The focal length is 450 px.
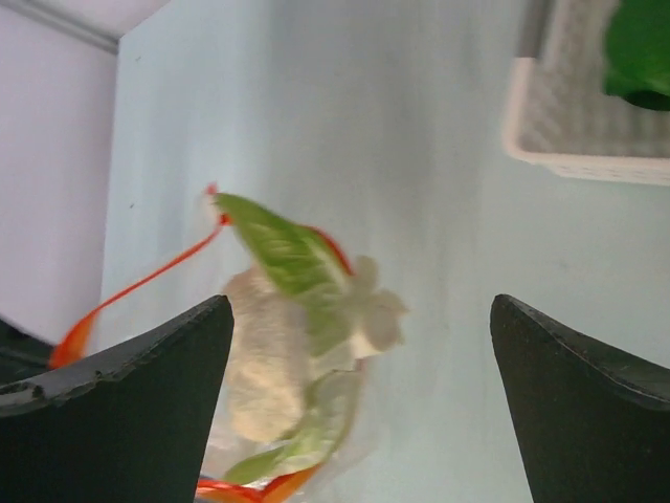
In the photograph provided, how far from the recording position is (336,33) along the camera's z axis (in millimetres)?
499

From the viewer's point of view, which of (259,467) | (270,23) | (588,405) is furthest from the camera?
(270,23)

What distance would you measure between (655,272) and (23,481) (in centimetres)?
33.6

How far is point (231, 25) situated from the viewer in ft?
2.07

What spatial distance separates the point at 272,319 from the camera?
0.22 meters

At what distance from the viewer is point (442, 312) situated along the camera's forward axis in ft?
1.24

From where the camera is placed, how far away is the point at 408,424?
38.8 cm

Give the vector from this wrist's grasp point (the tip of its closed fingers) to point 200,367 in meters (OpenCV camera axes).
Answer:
(-0.044, 0.013, -0.027)

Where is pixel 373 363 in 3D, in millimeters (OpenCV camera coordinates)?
(36, 104, 419)

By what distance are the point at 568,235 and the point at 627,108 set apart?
0.10m

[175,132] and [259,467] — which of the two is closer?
[259,467]

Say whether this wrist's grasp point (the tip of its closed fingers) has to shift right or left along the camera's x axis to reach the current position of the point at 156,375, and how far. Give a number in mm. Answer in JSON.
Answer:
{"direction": "left", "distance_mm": 47}

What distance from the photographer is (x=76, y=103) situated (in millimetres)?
817

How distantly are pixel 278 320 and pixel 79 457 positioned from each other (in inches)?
6.01

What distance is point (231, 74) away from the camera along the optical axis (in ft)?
2.02

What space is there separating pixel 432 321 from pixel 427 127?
17.6 centimetres

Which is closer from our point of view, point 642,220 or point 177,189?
point 642,220

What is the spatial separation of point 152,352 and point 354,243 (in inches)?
14.07

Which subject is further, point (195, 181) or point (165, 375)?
point (195, 181)

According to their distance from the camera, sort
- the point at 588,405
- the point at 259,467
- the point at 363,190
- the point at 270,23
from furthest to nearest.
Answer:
the point at 270,23
the point at 363,190
the point at 259,467
the point at 588,405

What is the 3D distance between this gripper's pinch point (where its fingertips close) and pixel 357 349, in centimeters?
9.7

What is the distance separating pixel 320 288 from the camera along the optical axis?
23.6 cm

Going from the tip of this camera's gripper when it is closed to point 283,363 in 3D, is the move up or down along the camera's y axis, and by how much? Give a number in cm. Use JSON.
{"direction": "down", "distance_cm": 3.6}

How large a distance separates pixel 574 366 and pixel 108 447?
0.293 ft

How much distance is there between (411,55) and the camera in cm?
43.0

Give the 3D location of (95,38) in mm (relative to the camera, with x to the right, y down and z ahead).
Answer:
(-433, -387, 840)

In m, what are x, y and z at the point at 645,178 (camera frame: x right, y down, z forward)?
(0.201, -0.047, 0.278)
